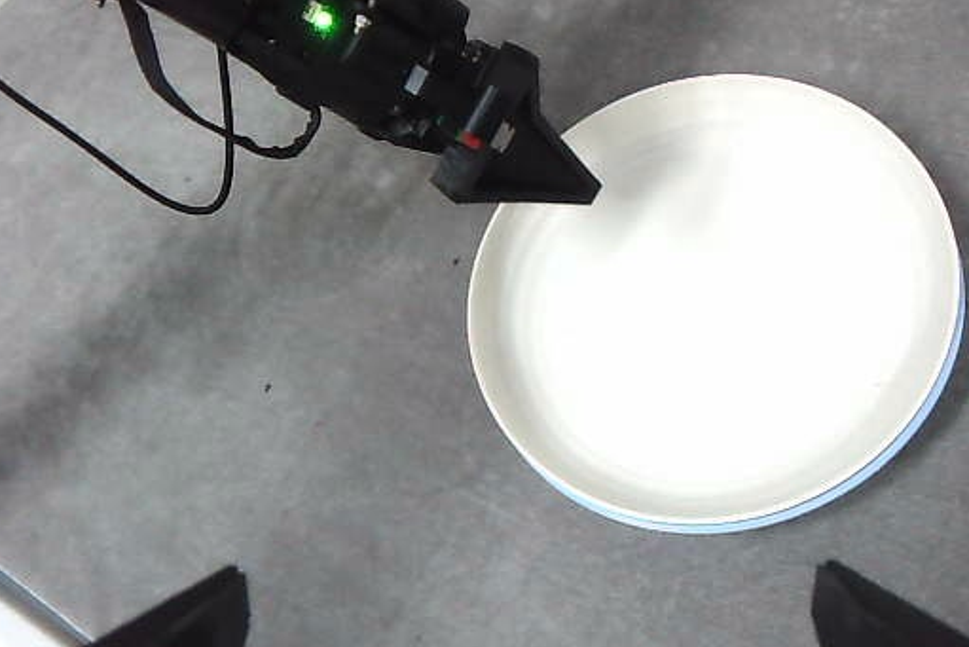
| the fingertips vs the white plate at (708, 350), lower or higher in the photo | lower |
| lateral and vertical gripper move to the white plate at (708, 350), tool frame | right by 78 mm / down by 49 mm |
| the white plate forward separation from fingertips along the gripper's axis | 253 mm |
